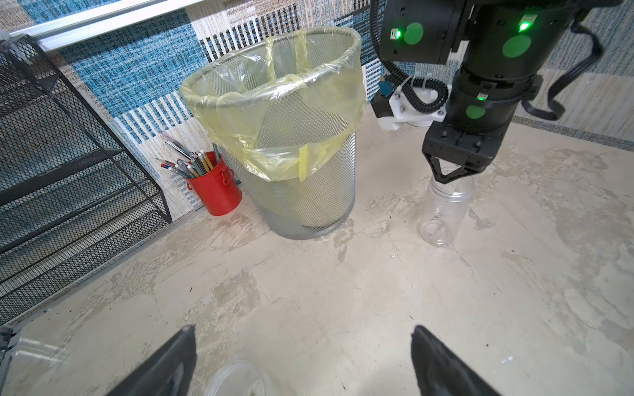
Forward distance along the gripper's pointing direction, fingertips to the small jar at 434,228?
Options: 128 millimetres | 234 millimetres

234 millimetres

Is the small jar at 434,228 further left than the gripper is?
Options: No | Yes

No

